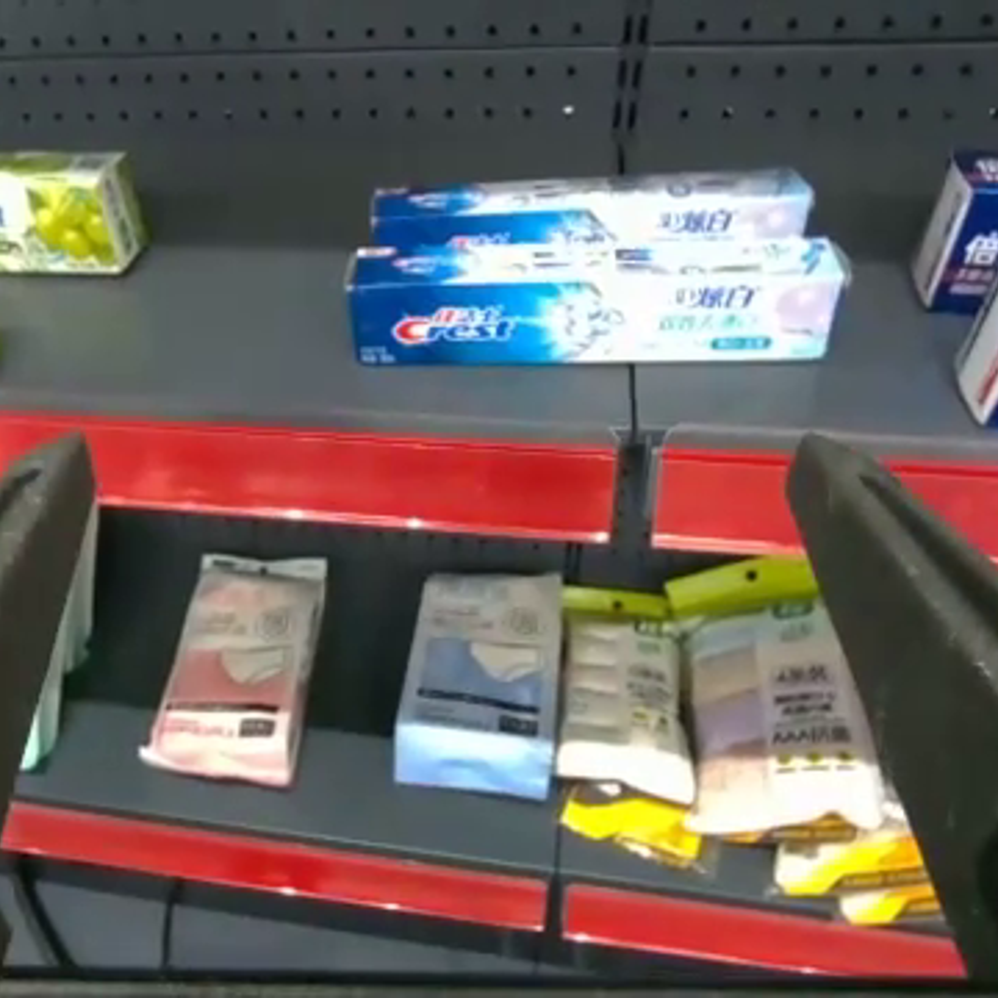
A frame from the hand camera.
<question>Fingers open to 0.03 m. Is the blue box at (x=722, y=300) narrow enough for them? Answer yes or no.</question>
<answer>No</answer>
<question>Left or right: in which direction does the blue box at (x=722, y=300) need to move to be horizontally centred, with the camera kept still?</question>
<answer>Left</answer>
